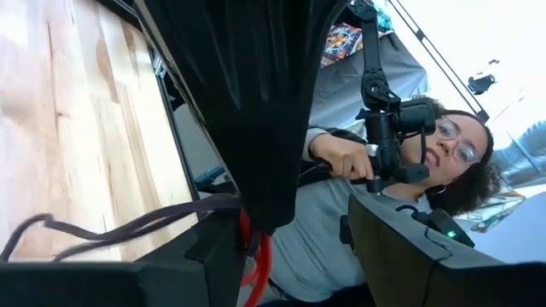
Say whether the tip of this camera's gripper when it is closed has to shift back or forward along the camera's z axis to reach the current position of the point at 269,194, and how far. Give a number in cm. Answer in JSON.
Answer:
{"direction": "back", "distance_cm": 2.8}

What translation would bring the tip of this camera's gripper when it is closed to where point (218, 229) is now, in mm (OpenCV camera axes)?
(-25, 0, -37)

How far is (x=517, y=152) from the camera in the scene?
2175 mm

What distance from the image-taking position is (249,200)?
0.262 feet

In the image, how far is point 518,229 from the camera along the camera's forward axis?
179.9cm

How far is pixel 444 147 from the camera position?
55.6cm

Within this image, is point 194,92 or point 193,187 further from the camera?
point 193,187

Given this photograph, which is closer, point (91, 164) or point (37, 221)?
point (37, 221)

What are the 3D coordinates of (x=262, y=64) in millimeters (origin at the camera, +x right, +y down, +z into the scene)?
(-3, -22, 65)

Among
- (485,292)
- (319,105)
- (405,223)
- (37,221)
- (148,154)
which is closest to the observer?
(485,292)

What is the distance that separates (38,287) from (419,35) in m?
3.119

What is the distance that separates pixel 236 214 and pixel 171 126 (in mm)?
435

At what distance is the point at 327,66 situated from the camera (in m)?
2.251

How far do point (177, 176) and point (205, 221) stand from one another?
1.228 feet

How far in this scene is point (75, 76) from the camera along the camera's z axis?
13.64 inches

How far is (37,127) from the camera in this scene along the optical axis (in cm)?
27.1

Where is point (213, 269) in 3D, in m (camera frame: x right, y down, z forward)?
(-0.014, 0.025, 0.062)

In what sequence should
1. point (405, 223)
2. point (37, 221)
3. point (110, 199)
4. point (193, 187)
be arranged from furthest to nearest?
point (193, 187) → point (110, 199) → point (37, 221) → point (405, 223)

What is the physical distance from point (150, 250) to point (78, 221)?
3.37 inches

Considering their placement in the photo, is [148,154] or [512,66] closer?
[148,154]

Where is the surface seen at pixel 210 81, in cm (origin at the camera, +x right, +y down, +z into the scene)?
(-1.5, -1.7, 6.2)

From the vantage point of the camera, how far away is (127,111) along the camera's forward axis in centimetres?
40.0

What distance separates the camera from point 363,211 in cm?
8.9

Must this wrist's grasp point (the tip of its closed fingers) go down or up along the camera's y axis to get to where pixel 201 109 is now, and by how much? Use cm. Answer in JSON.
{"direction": "up", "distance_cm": 3.0}

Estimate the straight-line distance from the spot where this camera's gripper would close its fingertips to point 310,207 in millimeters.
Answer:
540

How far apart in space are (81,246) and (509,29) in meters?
3.076
